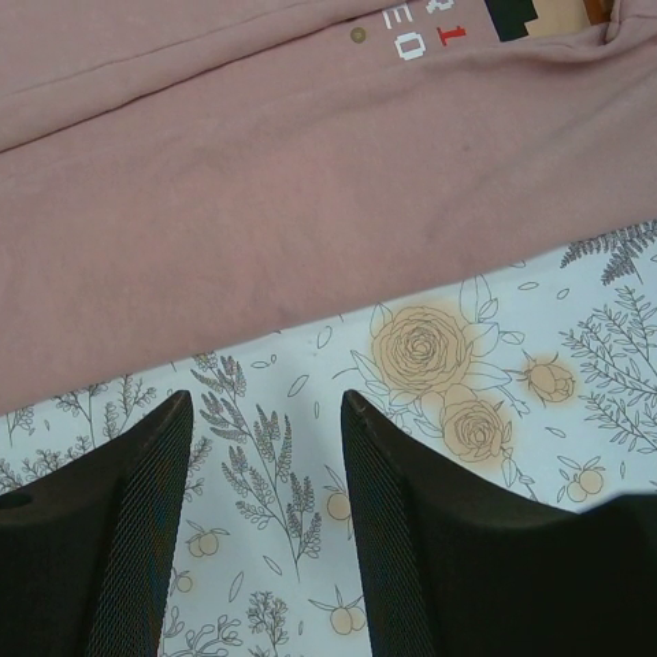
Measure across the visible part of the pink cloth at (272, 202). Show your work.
Physical span ≈ 13.4 cm
Endpoints: (230, 59), (308, 320)
Apparent span = √((308 - 230)² + (320 - 59)²) = 272 px
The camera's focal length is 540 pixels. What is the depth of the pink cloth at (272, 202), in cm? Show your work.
Distance = focal length · physical span / apparent span = 540 · 13.4 / 272 = 26.6 cm
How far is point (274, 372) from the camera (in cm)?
24.3
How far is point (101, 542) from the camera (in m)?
0.07
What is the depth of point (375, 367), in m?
0.24
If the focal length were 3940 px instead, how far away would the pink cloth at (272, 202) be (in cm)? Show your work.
Distance = focal length · physical span / apparent span = 3940 · 13.4 / 272 = 194.1 cm
